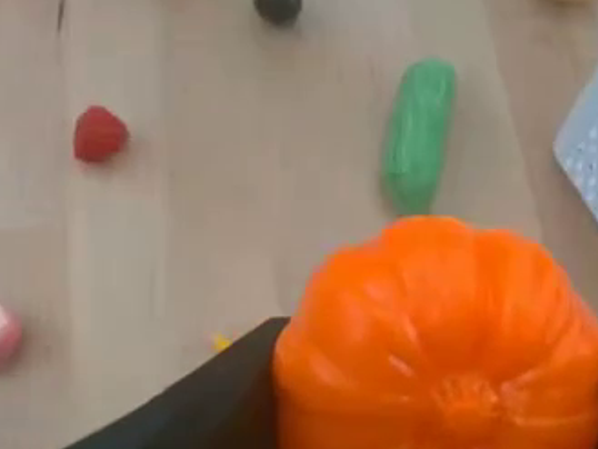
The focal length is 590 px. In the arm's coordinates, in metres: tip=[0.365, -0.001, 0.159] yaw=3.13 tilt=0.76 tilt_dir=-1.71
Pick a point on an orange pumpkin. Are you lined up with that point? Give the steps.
Orange pumpkin: at (440, 377)
Where the gripper would land, going straight down: (433, 362)
Offset right in the picture ≈ -0.004 m
Offset up in the picture ≈ -0.007 m
Picture right, in the arm's axes = (cos(yaw), sin(yaw)) = (cos(3.13), sin(3.13)) = (-1.000, 0.012)
Picture up, in the arm's axes = (-sin(yaw), cos(yaw)) = (-0.012, -1.000)
Move = offset right × picture right + offset up × picture up = -0.004 × (-1.000, 0.012) + (-0.007) × (-0.012, -1.000) = (0.004, 0.007) m
New position = tip + move = (0.365, -0.001) + (0.004, 0.007) = (0.369, 0.006) m
Distance to move = √(0.004² + 0.007²) = 0.008 m
Lined up (within 0.02 m)? 0.008 < 0.02, so yes
